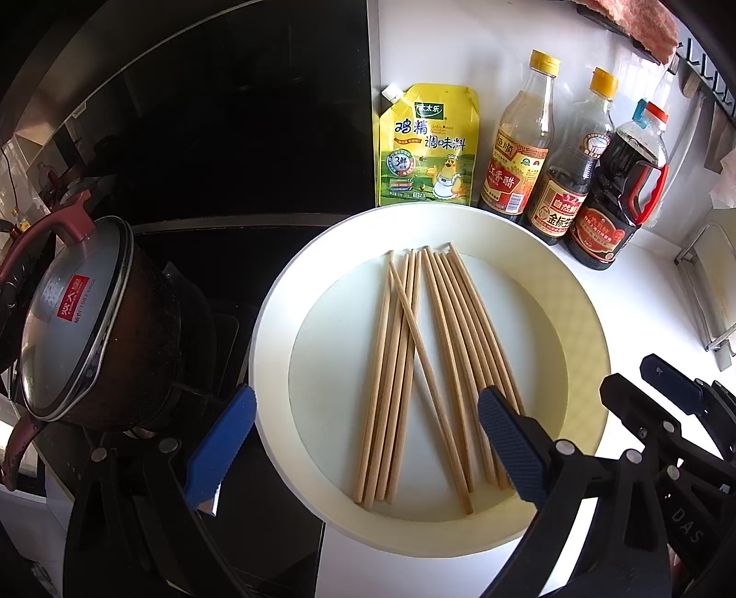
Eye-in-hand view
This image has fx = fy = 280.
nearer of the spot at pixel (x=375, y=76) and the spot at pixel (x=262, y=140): The spot at pixel (x=375, y=76)
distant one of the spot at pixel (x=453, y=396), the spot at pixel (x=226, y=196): The spot at pixel (x=226, y=196)
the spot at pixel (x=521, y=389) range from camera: 22 cm
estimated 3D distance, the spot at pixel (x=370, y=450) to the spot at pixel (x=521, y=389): 14 cm
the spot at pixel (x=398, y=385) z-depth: 22 cm
